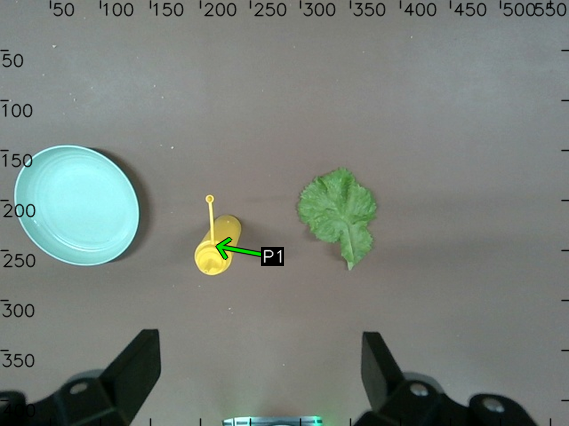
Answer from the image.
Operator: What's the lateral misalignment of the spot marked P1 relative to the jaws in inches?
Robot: left: 2.9 in
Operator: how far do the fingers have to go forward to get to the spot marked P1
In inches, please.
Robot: 10.9 in
